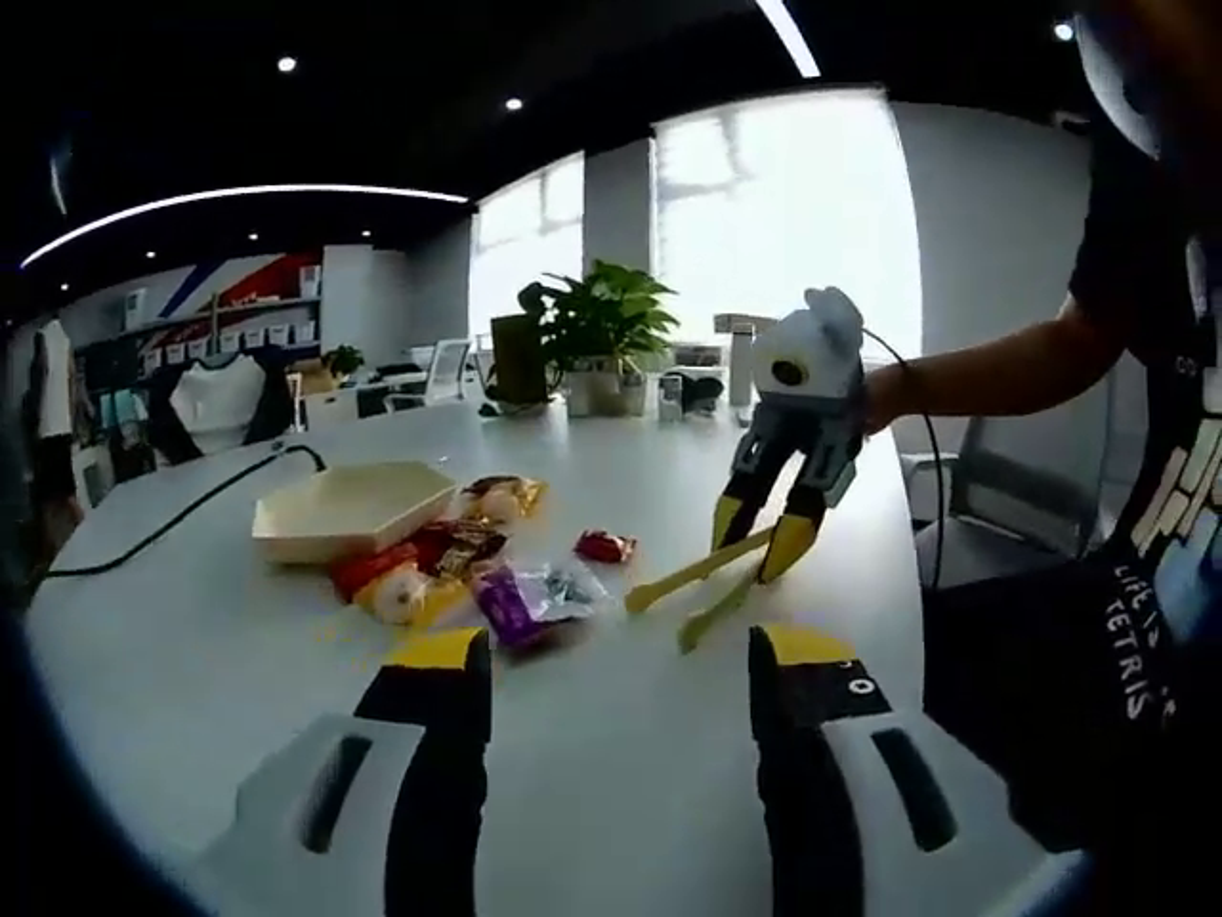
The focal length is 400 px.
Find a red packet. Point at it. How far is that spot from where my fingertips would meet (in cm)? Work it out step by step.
Where the fingertips would meet: pixel (616, 608), depth ≈ 12.4 cm
Red packet: pixel (606, 549), depth ≈ 27.3 cm
Ahead = object depth - fingertip depth = 27.3 - 12.4 = 14.9 cm
Right of the fingertips ≈ -1.0 cm
Down from the fingertips ≈ 1.6 cm
Distance = √(ahead² + right² + down²) = √(14.9² + (-1.0)² + 1.6²) = 15.0 cm
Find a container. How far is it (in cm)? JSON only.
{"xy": [354, 507], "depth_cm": 34.1}
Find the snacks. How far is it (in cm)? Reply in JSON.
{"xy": [440, 564], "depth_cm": 24.5}
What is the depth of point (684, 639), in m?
0.19
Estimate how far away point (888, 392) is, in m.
0.27
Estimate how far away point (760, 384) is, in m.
0.27
